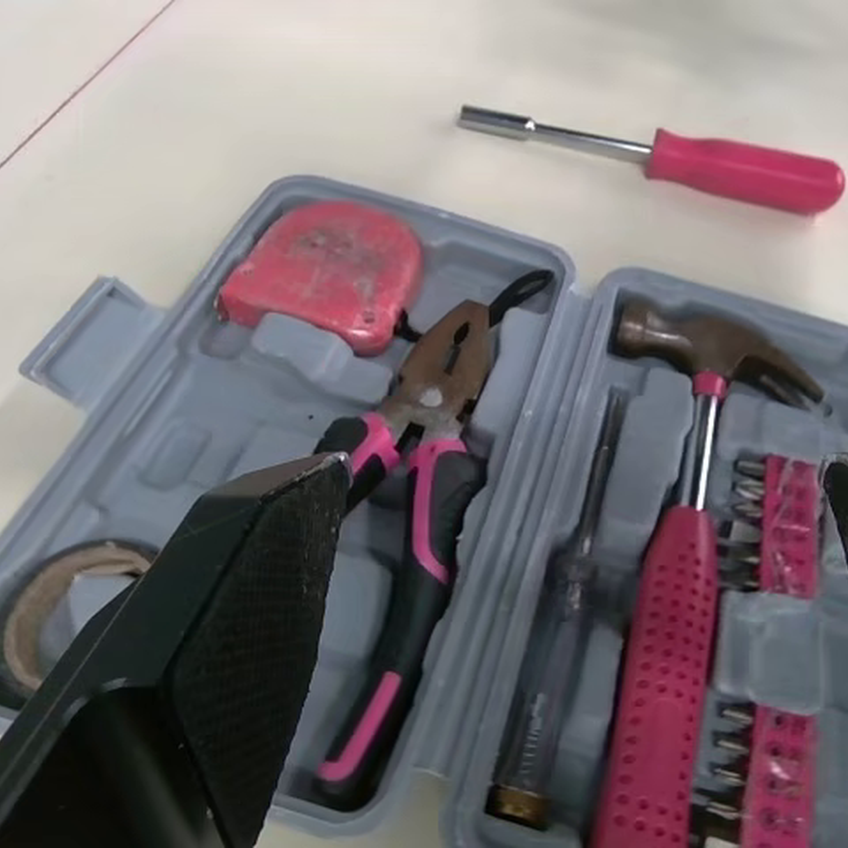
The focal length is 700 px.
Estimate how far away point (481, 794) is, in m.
0.161
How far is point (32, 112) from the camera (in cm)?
30.5
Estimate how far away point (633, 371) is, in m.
0.239
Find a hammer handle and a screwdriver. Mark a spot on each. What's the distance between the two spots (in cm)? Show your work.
Hammer handle: at (647, 790), depth ~ 16.6 cm
Screwdriver: at (772, 177), depth ~ 30.8 cm
Gap across the image ~ 21.4 cm
Depth gap = 30.8 - 16.6 = 14.2 cm
Straight-line distance = sqrt(gap across the image**2 + depth gap**2) = sqrt(21.4**2 + 14.2**2) = 25.7 cm
